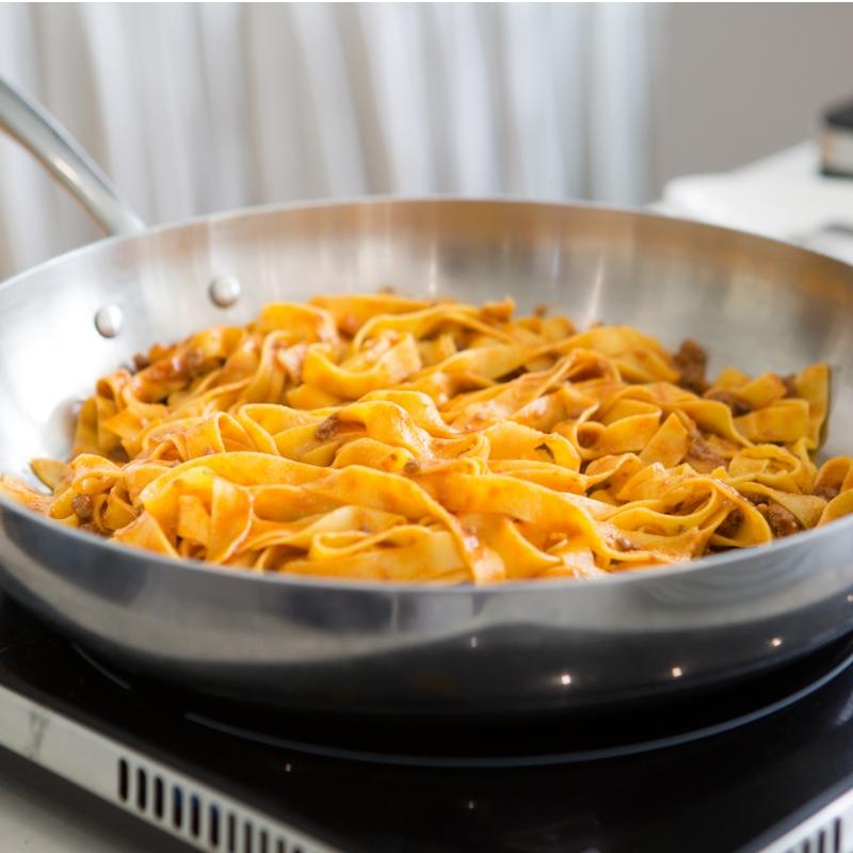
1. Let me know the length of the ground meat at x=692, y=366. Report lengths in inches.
0.7 inches.
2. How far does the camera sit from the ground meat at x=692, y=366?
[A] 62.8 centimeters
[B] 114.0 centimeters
A
